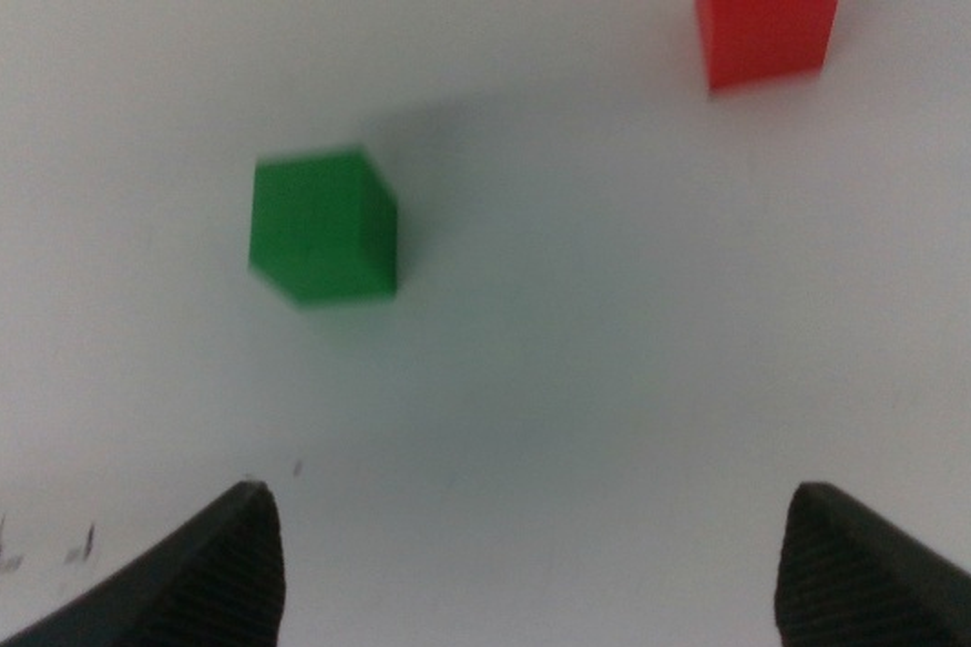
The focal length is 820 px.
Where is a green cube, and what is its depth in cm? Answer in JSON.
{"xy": [325, 203], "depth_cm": 34.7}
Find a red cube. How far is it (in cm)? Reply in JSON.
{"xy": [766, 35], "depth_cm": 35.5}
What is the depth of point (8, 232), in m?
0.455
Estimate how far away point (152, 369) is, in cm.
41.2
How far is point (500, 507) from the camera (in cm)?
35.7
